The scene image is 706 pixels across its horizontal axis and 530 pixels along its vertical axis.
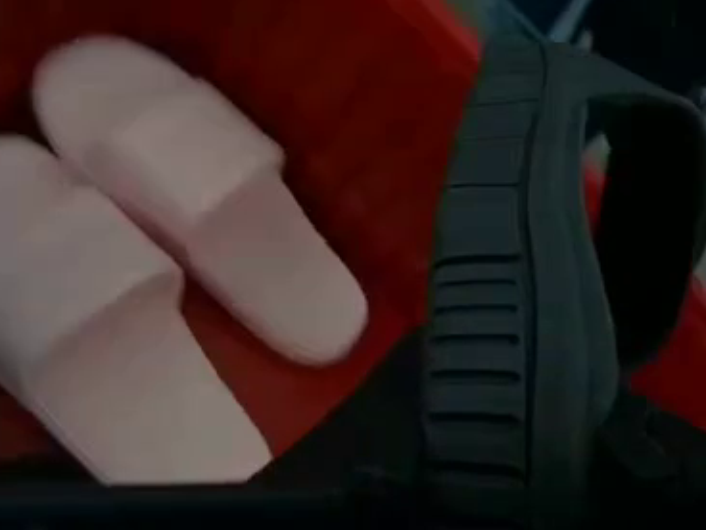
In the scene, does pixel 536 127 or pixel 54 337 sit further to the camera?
pixel 54 337

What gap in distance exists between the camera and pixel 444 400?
2.86 inches

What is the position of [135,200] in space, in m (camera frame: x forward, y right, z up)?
(0.363, -0.121, 0.036)

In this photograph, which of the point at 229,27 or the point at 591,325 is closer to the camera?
the point at 591,325

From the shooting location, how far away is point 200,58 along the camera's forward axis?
1.383 ft

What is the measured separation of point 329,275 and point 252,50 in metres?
0.16

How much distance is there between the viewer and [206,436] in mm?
351

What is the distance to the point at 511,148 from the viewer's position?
0.09 meters

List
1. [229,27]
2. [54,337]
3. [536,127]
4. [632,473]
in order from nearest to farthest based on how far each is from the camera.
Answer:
[632,473]
[536,127]
[54,337]
[229,27]

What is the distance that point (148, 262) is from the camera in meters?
0.35

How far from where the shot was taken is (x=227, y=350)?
16.05 inches

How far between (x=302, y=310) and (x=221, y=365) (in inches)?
2.43

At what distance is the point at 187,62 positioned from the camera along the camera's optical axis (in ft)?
1.39

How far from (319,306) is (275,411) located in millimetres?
75

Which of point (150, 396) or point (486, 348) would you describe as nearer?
point (486, 348)

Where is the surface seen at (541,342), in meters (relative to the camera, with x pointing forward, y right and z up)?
(0.073, 0.023, -0.009)

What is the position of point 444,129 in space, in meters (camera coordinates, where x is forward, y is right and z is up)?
(0.361, 0.054, 0.080)

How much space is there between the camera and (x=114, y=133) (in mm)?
363

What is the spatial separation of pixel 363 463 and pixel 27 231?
32.3 centimetres

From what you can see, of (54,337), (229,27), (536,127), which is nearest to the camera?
(536,127)

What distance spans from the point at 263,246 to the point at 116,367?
12.1 cm

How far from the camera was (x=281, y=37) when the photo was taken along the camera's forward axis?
1.247 ft

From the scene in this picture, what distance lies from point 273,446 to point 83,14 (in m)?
0.27
